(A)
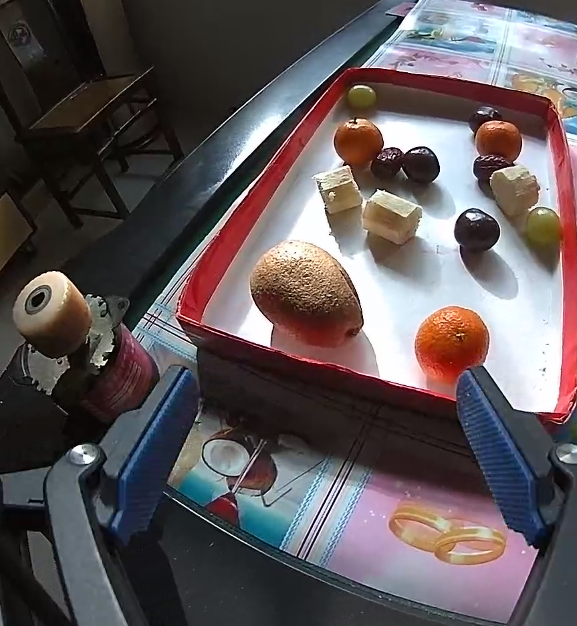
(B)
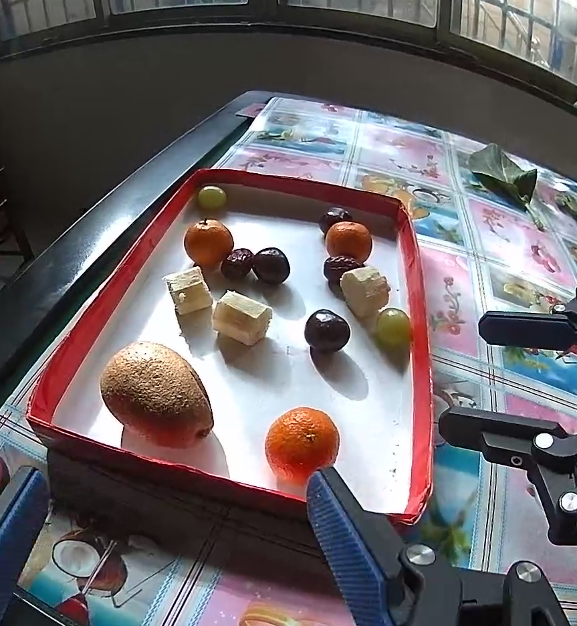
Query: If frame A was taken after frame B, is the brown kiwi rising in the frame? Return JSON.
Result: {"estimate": "yes"}
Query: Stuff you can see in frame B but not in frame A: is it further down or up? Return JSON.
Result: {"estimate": "up"}
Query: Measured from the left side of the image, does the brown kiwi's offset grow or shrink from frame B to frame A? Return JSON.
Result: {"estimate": "grow"}
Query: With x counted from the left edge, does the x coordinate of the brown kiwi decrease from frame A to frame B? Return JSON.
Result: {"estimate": "yes"}
